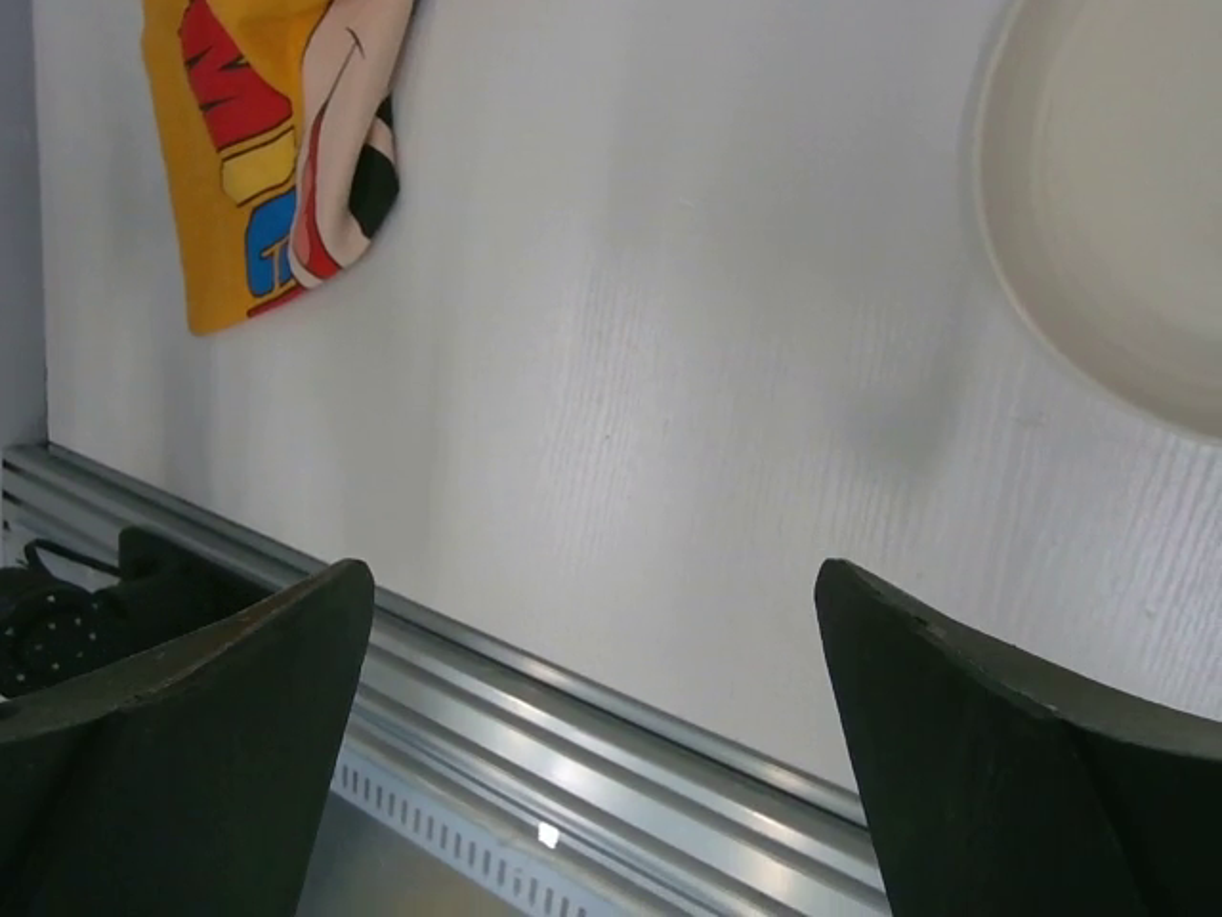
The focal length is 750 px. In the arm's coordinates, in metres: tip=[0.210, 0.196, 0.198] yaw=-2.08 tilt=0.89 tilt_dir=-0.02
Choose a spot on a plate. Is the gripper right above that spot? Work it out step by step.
Plate: at (1100, 104)
Spot straight below the gripper: (822, 469)
Error right in the image ≈ 0.089 m
Error up in the image ≈ 0.129 m
Image right, in the arm's axes = (cos(yaw), sin(yaw)) = (cos(-2.08), sin(-2.08)) = (-0.487, -0.873)
Image up, in the arm's axes = (-sin(yaw), cos(yaw)) = (0.873, -0.487)
Move = error right · image right + error up · image up = 0.089 · (-0.487, -0.873) + 0.129 · (0.873, -0.487) = (0.069, -0.141) m
New position = tip + move = (0.210, 0.196) + (0.069, -0.141) = (0.279, 0.055) m
Distance to move = √(0.069² + (-0.141)²) = 0.157 m
Lined up (within 0.02 m)? 0.157 ≥ 0.02, so no
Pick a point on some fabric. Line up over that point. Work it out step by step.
Fabric: at (277, 211)
Spot straight below the gripper: (822, 469)
Error right in the image ≈ -0.329 m
Error up in the image ≈ 0.136 m
Image right, in the arm's axes = (cos(yaw), sin(yaw)) = (cos(-2.08), sin(-2.08)) = (-0.487, -0.873)
Image up, in the arm's axes = (-sin(yaw), cos(yaw)) = (0.873, -0.487)
Move = error right · image right + error up · image up = -0.329 · (-0.487, -0.873) + 0.136 · (0.873, -0.487) = (0.279, 0.221) m
New position = tip + move = (0.210, 0.196) + (0.279, 0.221) = (0.489, 0.417) m
Distance to move = √(0.279² + 0.221²) = 0.356 m
Lined up to begin with (within 0.02 m)? 0.356 ≥ 0.02, so no
